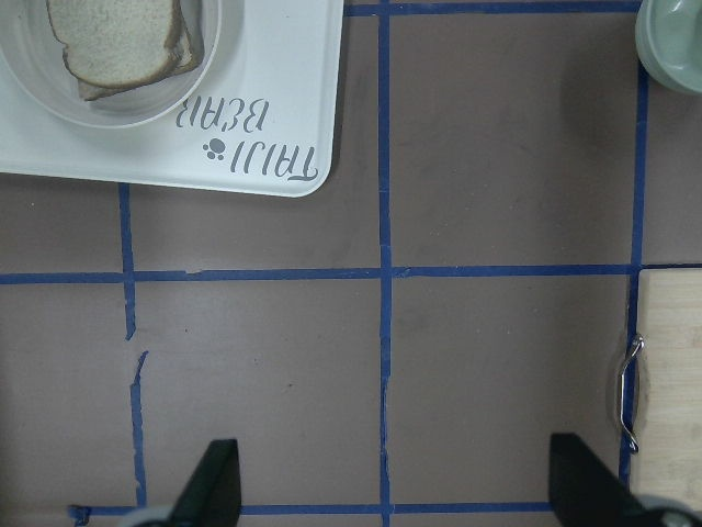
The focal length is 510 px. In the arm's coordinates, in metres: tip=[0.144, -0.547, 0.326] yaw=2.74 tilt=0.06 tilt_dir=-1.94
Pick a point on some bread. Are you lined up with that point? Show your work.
Bread: pixel (121, 43)
Spot straight below the gripper: (368, 307)
Gap right in the image ≈ -0.202 m
Gap up in the image ≈ 0.233 m
Image right, in the arm's axes = (cos(yaw), sin(yaw)) = (cos(2.74), sin(2.74)) = (-0.920, 0.391)
Image up, in the arm's axes = (-sin(yaw), cos(yaw)) = (-0.391, -0.920)
Move = gap right × image right + gap up × image up = -0.202 × (-0.920, 0.391) + 0.233 × (-0.391, -0.920) = (0.095, -0.293) m
New position = tip + move = (0.144, -0.547) + (0.095, -0.293) = (0.239, -0.840) m
Distance to move = √(0.095² + (-0.293)²) = 0.308 m
Lined up (within 0.02 m)? 0.308 ≥ 0.02, so no
